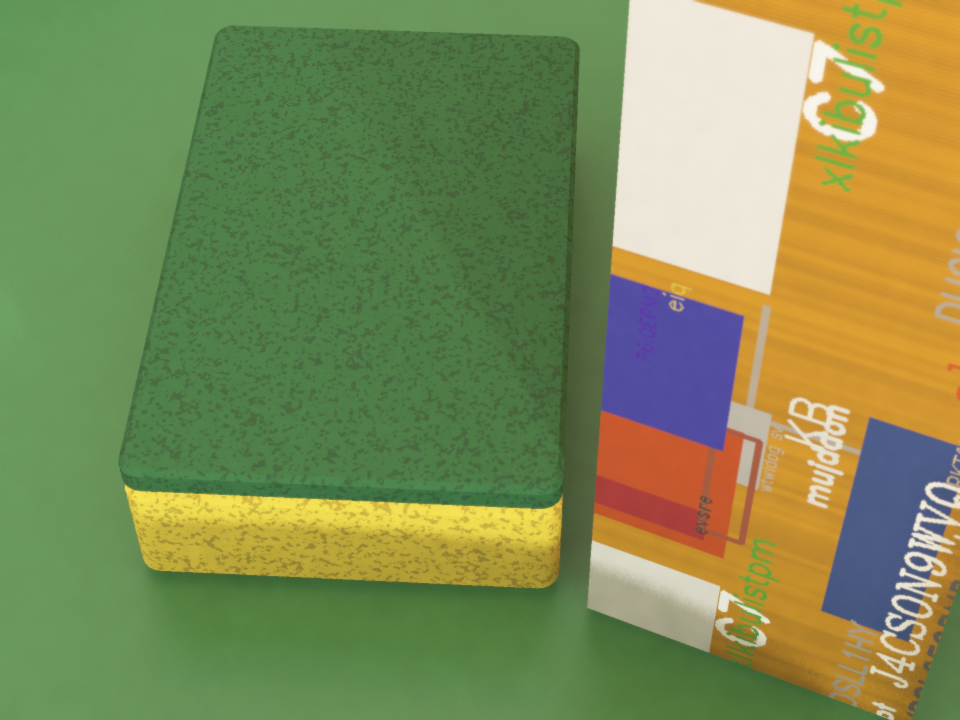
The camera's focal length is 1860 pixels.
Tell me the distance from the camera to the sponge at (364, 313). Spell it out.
Thirty-three centimetres.

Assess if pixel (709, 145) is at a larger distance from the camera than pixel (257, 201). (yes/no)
No.

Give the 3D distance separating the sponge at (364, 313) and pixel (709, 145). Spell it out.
Eleven centimetres.

